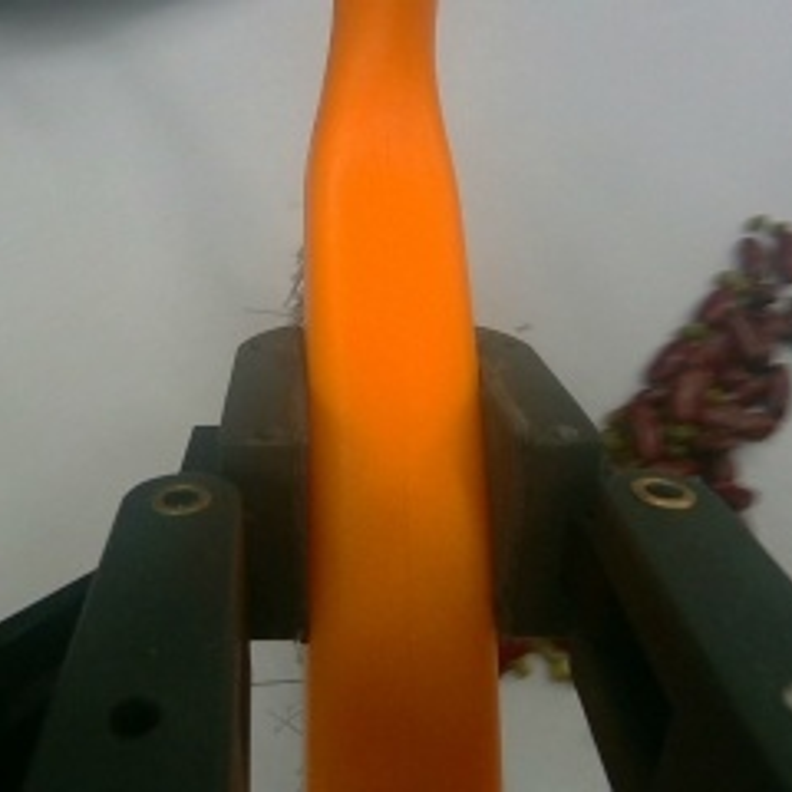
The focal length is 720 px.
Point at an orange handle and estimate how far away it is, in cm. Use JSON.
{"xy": [400, 668], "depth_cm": 7.4}
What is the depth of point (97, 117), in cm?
25.8
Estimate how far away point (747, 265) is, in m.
0.205
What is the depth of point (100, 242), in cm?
23.4
